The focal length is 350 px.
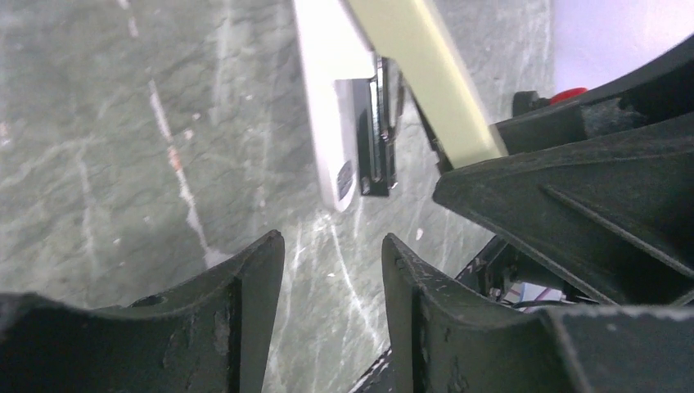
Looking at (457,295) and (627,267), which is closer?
(457,295)

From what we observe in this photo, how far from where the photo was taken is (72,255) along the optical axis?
0.128 m

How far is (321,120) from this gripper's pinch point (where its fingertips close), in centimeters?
5.0

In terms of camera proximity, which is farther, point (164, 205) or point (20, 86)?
point (164, 205)

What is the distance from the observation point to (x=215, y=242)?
16.8 cm

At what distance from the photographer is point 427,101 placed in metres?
0.121

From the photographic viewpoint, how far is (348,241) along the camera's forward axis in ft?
0.773

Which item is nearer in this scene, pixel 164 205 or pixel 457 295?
pixel 457 295

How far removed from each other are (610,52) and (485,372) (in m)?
0.683

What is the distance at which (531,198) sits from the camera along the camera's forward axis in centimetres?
11.8

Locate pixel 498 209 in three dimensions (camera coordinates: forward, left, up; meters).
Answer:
(0.125, -0.054, -0.004)

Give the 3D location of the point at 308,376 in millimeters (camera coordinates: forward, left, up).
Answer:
(219, 24, -111)

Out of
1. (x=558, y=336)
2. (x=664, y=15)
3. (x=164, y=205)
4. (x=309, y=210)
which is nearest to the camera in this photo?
(x=558, y=336)

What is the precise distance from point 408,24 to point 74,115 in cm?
12.1

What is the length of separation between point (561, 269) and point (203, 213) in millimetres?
148

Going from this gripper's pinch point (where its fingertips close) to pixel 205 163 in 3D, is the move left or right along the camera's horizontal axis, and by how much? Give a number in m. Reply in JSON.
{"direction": "left", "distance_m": 0.058}

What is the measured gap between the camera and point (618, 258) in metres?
0.117

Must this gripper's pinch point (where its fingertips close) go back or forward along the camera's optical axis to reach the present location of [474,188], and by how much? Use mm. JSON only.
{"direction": "back", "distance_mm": 25}

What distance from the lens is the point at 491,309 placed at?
0.073 m

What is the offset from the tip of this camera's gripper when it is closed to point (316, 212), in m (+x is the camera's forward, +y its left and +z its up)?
(0.064, 0.012, 0.009)

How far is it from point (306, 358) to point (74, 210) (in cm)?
15.0

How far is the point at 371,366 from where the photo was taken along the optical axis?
10.49 inches

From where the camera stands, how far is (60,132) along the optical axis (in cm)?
12.2

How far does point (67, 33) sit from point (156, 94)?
33 millimetres

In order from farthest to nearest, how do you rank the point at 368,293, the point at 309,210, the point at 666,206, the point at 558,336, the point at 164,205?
the point at 368,293
the point at 309,210
the point at 164,205
the point at 666,206
the point at 558,336

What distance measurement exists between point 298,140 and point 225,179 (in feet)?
0.160

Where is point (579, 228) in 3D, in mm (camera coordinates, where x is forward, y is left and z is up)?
(117, -78, -10)
